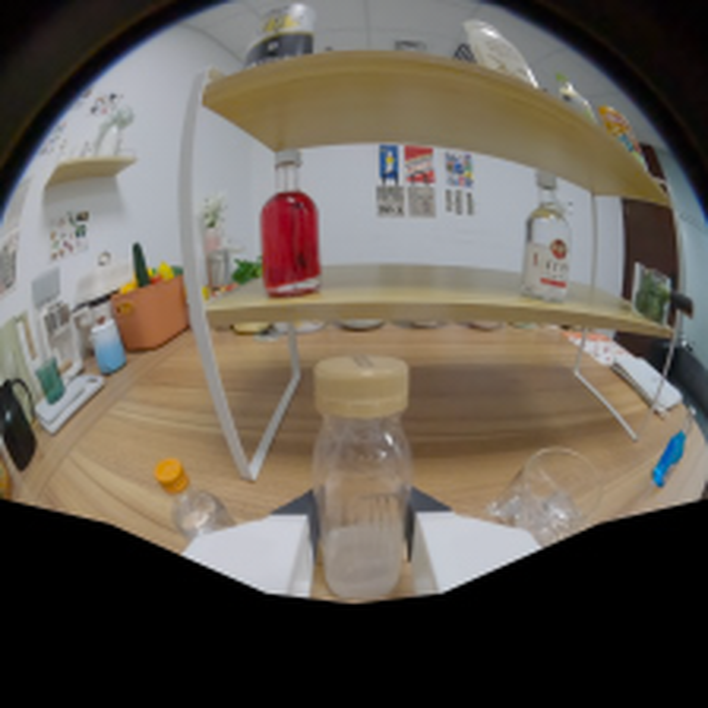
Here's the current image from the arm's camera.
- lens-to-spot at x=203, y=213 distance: 109 cm
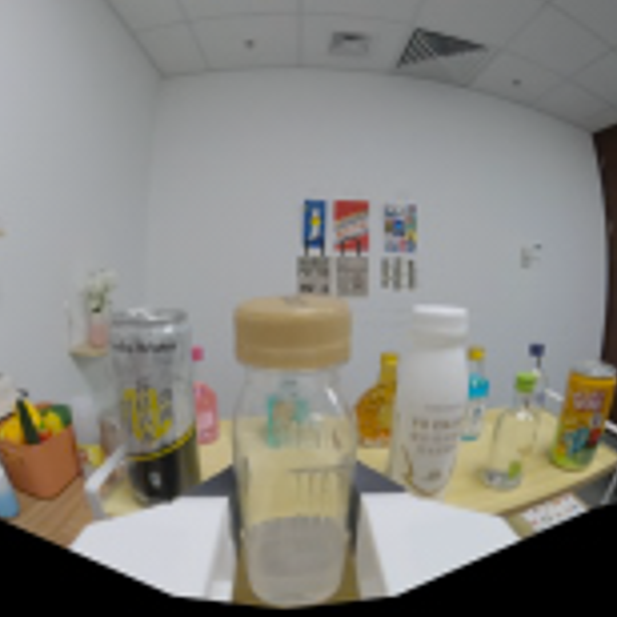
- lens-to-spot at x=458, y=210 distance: 202 cm
